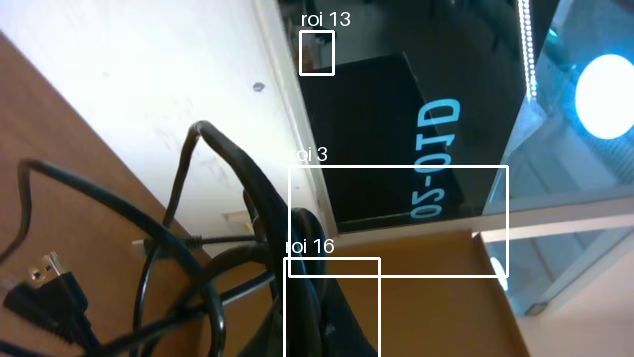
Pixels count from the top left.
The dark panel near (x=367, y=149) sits 0.737 m from the camera.
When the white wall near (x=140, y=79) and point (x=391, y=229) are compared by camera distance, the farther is point (x=391, y=229).
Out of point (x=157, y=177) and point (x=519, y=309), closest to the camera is point (x=157, y=177).
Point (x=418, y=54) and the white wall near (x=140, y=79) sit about 0.472 m from each other.
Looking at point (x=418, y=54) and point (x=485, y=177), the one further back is point (x=485, y=177).
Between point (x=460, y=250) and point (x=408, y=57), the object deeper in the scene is point (x=460, y=250).
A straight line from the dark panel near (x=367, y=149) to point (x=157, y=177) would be 0.471 m long.
